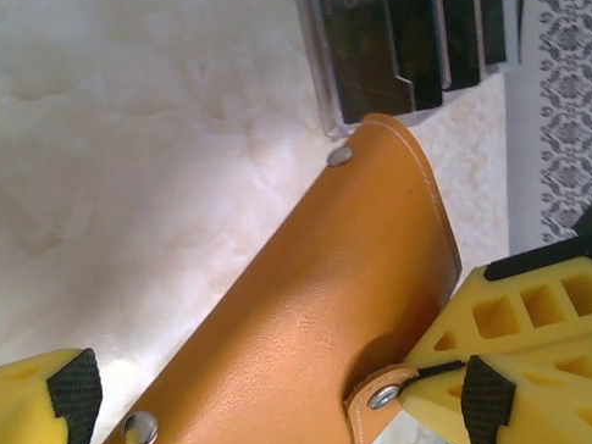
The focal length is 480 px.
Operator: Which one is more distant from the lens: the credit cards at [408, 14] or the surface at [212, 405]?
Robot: The credit cards at [408, 14].
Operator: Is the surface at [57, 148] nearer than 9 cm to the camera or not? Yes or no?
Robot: No.
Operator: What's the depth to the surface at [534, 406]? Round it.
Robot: 7 cm.
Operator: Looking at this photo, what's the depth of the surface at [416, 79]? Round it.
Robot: 25 cm.
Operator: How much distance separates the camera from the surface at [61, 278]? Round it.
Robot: 15 cm.
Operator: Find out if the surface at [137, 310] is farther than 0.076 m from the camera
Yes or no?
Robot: Yes.
